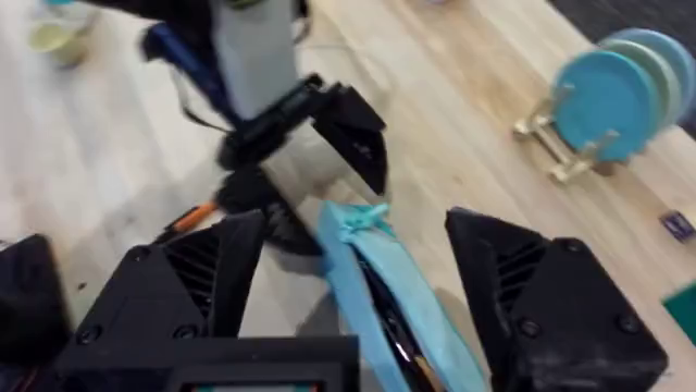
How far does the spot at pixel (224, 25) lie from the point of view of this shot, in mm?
250 millimetres
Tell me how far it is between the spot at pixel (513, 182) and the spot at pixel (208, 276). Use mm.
390 millimetres
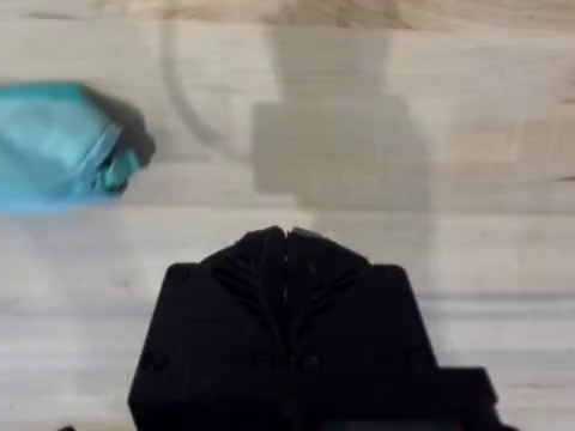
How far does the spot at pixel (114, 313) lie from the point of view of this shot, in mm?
384 millimetres
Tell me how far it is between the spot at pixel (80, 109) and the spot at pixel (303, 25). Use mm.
152 millimetres
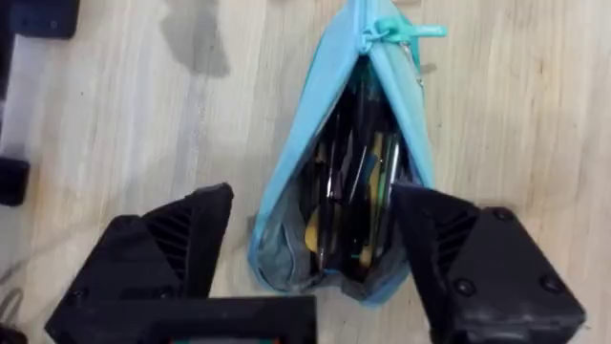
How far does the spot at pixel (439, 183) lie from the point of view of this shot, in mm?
288 millimetres
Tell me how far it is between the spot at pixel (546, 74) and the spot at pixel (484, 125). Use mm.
62 millimetres
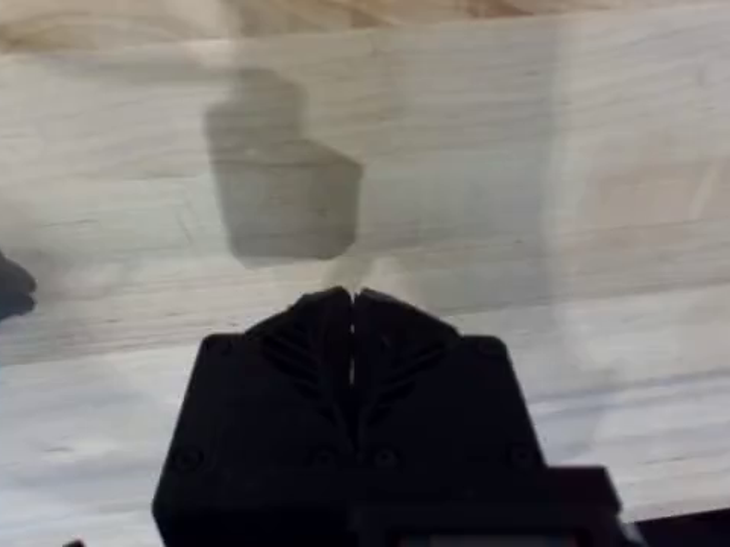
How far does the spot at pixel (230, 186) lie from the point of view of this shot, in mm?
193 millimetres
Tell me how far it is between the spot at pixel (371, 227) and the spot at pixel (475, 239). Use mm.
44 millimetres
